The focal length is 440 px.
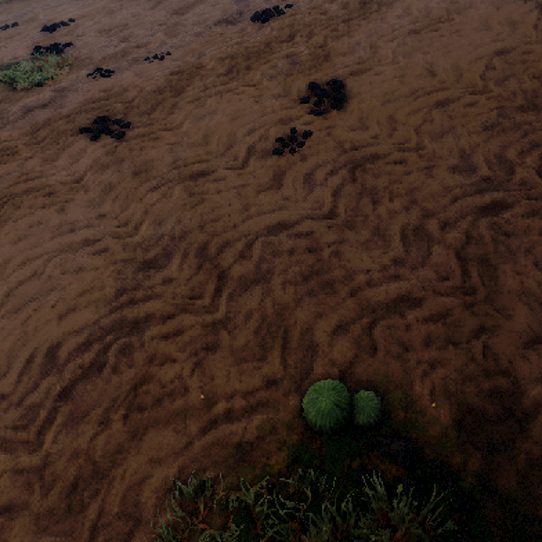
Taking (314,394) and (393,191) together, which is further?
(393,191)

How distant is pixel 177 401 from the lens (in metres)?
3.17

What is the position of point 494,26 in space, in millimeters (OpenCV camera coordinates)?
(3252, -3539, 5733)

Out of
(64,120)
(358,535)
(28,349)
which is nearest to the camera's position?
(358,535)

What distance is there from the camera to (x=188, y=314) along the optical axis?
3.67 metres

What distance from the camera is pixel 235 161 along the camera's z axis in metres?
5.05

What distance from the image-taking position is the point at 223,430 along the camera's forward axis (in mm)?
2968

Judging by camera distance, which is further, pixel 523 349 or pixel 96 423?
pixel 96 423

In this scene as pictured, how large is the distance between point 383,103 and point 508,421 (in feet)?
13.2

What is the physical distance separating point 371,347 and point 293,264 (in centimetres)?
101

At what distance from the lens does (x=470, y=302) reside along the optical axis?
10.4 ft

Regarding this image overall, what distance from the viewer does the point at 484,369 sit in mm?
2865

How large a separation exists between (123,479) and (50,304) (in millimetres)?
1772

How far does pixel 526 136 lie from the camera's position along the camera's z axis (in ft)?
14.4

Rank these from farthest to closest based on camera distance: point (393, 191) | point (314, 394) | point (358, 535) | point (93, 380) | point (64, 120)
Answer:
point (64, 120), point (393, 191), point (93, 380), point (314, 394), point (358, 535)

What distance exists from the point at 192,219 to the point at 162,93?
126 inches

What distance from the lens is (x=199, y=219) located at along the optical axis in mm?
4463

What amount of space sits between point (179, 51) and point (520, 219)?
6.74m

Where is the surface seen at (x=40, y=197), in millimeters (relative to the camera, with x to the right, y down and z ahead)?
(-2608, -883, 5208)

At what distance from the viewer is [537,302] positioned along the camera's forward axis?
122 inches

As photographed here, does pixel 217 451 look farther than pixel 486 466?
Yes

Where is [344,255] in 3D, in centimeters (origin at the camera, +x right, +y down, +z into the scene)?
(64, -15, 376)

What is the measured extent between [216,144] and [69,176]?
179 centimetres
